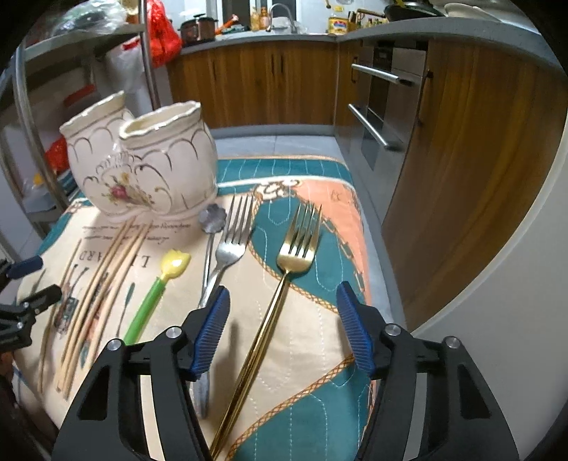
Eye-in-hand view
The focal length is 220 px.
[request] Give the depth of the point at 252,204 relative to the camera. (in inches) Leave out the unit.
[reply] 8.2
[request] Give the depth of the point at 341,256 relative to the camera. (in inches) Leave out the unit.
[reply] 6.4
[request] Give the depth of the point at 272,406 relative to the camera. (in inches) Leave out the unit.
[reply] 3.7
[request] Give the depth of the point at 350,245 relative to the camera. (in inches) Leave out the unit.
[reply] 6.7
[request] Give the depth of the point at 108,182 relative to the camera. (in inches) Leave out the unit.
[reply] 6.1
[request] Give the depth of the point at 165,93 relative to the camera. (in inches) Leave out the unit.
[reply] 46.0
